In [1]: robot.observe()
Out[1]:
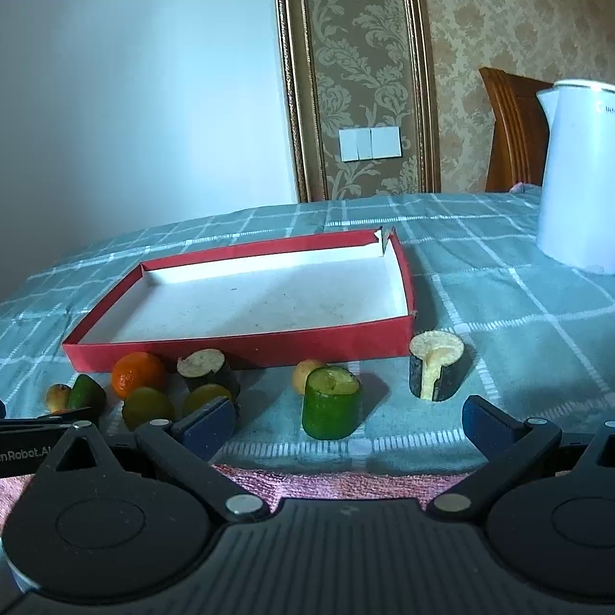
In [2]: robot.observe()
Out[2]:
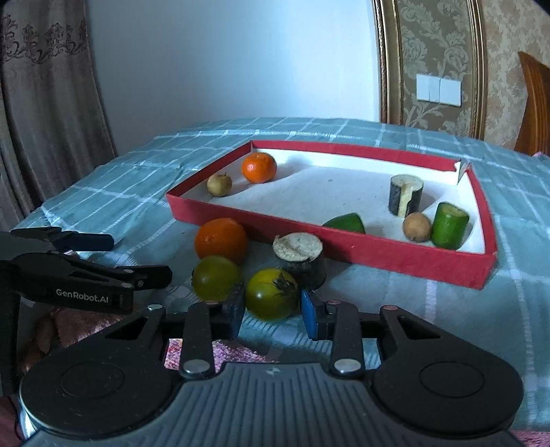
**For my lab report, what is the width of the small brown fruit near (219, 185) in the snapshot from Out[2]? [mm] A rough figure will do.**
about 32 mm

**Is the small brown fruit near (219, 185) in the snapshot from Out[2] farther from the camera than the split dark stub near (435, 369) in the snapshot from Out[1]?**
yes

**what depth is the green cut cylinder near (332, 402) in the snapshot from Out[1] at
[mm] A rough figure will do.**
about 191 mm

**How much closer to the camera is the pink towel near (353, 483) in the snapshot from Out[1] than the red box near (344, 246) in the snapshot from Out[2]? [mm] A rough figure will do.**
27 mm

